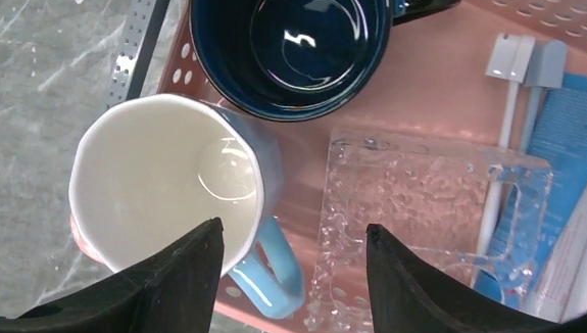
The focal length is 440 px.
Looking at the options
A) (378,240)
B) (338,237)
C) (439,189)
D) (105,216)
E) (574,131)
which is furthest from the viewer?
(439,189)

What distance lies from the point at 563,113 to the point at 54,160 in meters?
0.327

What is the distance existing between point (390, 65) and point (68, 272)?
266mm

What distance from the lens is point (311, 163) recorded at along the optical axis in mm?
289

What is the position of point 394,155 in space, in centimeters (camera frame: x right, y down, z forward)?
(4.7, -0.5, 20.2)

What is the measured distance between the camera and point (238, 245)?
7.35 inches

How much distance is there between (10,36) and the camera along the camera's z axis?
298 millimetres

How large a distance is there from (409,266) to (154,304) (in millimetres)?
55

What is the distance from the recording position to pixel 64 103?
0.302 metres

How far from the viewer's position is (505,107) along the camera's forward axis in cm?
26.7

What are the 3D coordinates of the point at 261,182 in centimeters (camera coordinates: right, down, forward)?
(-1.2, 0.6, 17.7)

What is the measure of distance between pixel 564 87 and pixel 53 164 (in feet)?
1.090

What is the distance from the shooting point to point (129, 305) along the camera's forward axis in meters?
0.078

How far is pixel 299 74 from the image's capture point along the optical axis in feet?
0.880

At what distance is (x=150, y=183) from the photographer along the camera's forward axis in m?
0.209

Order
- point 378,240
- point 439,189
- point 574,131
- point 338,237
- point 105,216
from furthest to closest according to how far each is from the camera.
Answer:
1. point 439,189
2. point 574,131
3. point 338,237
4. point 105,216
5. point 378,240

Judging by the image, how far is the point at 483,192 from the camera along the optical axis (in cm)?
28.0

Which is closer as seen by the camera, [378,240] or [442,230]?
[378,240]

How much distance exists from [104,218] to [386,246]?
0.436ft

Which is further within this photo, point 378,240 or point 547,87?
point 547,87

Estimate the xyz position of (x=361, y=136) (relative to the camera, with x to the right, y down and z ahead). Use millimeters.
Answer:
(44, -19, 282)

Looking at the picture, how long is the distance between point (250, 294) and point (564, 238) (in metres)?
0.187

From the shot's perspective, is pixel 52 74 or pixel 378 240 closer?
pixel 378 240
